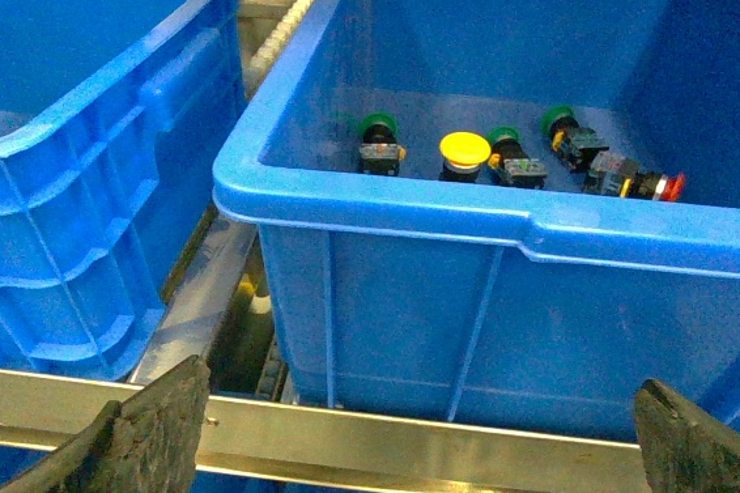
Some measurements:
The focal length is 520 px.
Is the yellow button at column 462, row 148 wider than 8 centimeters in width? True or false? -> false
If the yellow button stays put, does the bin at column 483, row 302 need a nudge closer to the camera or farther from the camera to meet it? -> farther
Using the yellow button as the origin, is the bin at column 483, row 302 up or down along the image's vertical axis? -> down
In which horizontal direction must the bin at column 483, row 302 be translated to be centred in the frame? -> left
